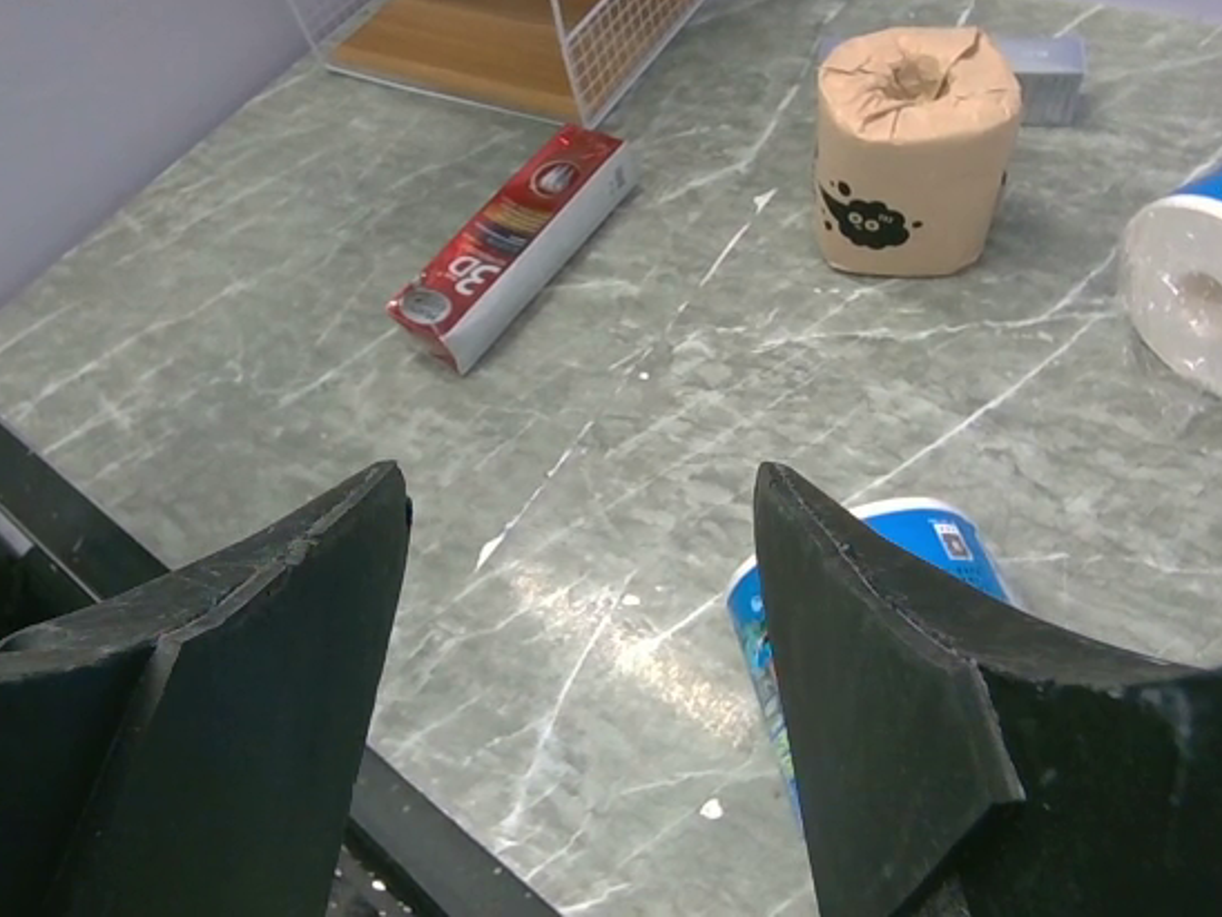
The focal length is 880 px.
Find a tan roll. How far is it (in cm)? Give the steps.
Position in the image: (919, 103)
Endpoints: (918, 30), (918, 275)
Size in pixels = 275 − 30 = 245 px
Physical size ≈ 14.0 cm
Distance from the camera = focal length × physical size / size in pixels = 880 × 14.0 / 245 = 50.3 cm
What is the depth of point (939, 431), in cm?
47.6
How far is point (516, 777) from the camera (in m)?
0.415
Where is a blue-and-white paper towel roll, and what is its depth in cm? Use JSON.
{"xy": [1211, 257], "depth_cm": 40.6}
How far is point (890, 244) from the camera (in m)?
0.514
